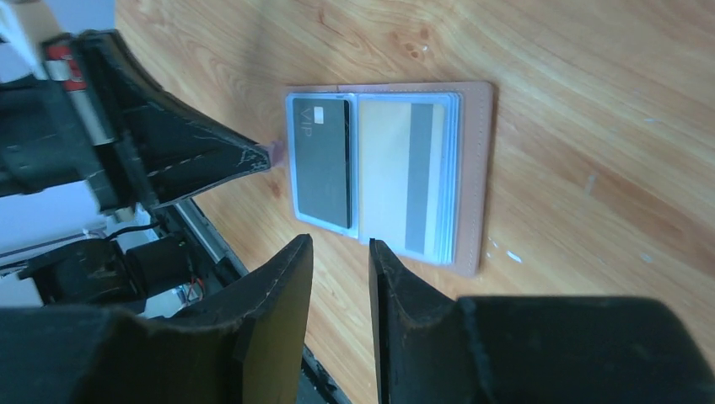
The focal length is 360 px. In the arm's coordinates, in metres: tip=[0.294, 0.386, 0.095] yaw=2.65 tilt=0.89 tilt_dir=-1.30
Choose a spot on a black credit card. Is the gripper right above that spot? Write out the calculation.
Black credit card: pixel (321, 115)
Going straight down, the gripper lands at: (427, 204)
Error right in the image: about -0.080 m
Error up in the image: about 0.047 m
Image right, in the arm's axes = (cos(yaw), sin(yaw)) = (cos(2.65), sin(2.65)) = (-0.882, 0.472)
Image up, in the arm's axes = (-sin(yaw), cos(yaw)) = (-0.472, -0.882)
Move = error right * image right + error up * image up = -0.080 * (-0.882, 0.472) + 0.047 * (-0.472, -0.882) = (0.048, -0.079) m
Goal = tip + move = (0.294, 0.386) + (0.048, -0.079) = (0.342, 0.307) m
Length of the move = sqrt(0.048^2 + (-0.079)^2) = 0.092 m
Lined up (within 0.02 m)? 0.092 >= 0.02, so no
